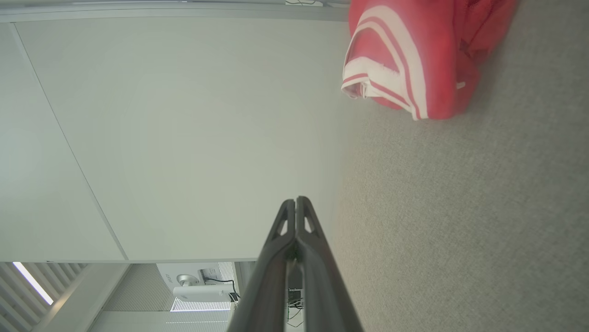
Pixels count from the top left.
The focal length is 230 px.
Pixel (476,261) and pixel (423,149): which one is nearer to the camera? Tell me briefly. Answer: Should be pixel (476,261).
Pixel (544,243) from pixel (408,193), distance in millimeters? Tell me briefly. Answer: Approximately 112 millimeters.
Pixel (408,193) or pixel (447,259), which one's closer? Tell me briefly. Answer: Pixel (447,259) is nearer the lens.
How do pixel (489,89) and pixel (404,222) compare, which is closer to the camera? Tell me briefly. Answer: Closer: pixel (489,89)
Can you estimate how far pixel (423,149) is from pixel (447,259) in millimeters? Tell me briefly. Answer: My estimate is 93 millimeters.
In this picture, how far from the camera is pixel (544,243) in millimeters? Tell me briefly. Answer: Estimated at 113 millimeters.
